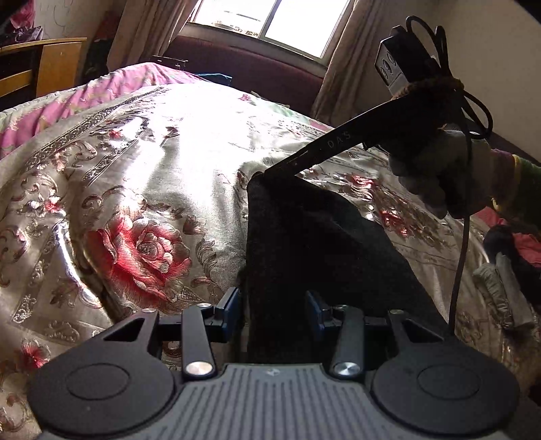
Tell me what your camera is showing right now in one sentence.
A black robot arm is holding up part of a dark cloth over a bed with floral bedding, with a bright window and curtains behind it and a black gripper in the foreground.

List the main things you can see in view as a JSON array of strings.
["patterned bedding", "dark cloth", "black gripper", "robot arm", "black cable", "window", "curtains", "wooden furniture"]

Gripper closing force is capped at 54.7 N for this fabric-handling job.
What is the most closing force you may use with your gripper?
I may use a closing force of at most 54.7 N.

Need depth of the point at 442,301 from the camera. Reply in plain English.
Somewhere near 31.9 cm.

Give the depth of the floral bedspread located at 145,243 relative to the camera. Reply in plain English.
Close to 19.7 cm.

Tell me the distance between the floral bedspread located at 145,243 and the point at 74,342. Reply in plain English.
Approximately 10.5 cm.

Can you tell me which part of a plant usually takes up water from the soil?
The roots

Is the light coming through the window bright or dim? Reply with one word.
Bright

